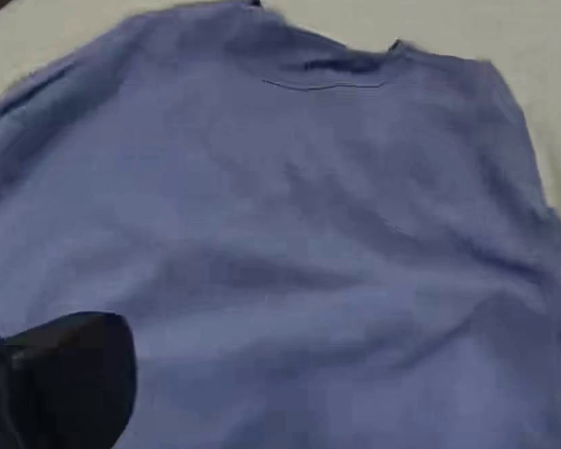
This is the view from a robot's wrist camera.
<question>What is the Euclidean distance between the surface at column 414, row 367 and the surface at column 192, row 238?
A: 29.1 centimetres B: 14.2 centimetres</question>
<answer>B</answer>
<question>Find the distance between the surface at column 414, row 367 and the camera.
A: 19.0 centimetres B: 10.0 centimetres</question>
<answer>A</answer>
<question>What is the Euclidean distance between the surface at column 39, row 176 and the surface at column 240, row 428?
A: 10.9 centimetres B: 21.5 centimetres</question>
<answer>B</answer>
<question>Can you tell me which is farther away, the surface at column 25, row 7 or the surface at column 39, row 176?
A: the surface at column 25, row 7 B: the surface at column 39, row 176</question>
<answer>A</answer>
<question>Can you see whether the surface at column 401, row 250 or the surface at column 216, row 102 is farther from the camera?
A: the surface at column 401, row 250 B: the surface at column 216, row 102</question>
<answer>B</answer>
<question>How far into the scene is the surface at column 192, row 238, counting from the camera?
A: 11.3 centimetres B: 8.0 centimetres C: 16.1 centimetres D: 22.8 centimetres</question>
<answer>D</answer>
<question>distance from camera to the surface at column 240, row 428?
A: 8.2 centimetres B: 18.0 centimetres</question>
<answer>B</answer>
